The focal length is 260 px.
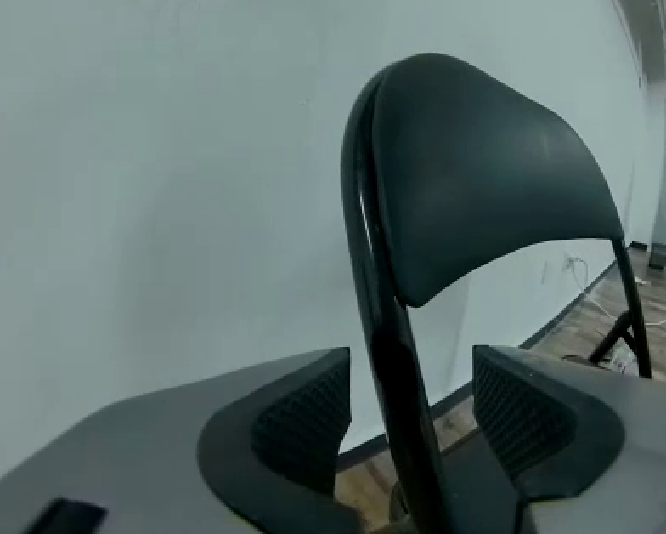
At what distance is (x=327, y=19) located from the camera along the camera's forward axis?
0.260 meters

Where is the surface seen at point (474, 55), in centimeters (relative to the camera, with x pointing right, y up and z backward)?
(25.5, 42.1, -34.6)

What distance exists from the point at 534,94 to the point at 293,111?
648 mm

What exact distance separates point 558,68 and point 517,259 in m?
0.653

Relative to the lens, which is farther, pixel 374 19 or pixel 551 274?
pixel 551 274

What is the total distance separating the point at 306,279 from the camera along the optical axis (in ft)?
1.307

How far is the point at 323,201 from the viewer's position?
360mm

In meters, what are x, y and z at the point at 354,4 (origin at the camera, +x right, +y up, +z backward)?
(0.000, 0.366, -0.257)

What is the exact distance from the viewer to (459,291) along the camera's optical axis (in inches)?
21.84

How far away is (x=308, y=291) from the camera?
0.406 m

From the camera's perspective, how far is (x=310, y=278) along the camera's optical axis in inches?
15.69

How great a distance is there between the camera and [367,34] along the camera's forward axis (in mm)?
283

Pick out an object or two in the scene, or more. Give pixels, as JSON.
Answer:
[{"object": "back frame tube", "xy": [389, 356]}, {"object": "curved backrest", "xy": [491, 193]}]

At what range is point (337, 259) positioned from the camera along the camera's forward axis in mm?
401

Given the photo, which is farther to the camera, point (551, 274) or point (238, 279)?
point (551, 274)

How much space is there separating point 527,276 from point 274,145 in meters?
0.809

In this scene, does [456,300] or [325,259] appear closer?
[325,259]

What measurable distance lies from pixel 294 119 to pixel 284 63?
0.242ft
